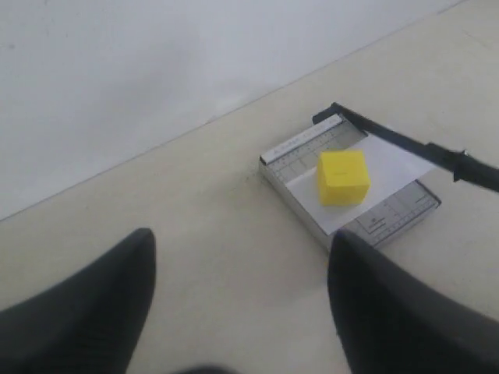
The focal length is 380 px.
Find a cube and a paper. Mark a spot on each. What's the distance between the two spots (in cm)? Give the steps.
Cube: pixel (344, 179), depth ≈ 53.8 cm
Paper: pixel (394, 167), depth ≈ 61.7 cm
Gap across the image ≈ 10.0 cm
Depth gap = 61.7 - 53.8 = 7.9 cm
Total distance = √(gap across the image² + depth gap²) = √(10.0² + 7.9²) = 12.7 cm
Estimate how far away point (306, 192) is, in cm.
59.8
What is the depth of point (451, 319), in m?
0.071
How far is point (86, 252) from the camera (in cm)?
59.7
